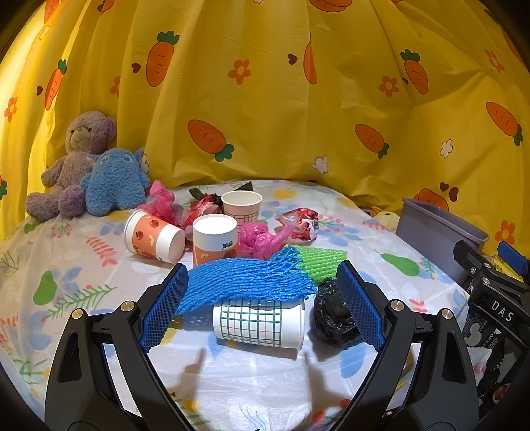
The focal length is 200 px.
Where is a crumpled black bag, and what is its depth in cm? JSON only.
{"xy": [333, 315], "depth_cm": 15.7}
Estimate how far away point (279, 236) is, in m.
0.268
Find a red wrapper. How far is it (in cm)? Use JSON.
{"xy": [300, 222], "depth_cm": 35.6}
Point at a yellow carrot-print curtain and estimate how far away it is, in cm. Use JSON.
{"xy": [282, 99], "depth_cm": 48.5}
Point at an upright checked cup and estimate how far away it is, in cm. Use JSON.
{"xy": [242, 207], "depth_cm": 30.8}
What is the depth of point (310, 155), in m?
0.560
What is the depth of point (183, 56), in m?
0.362
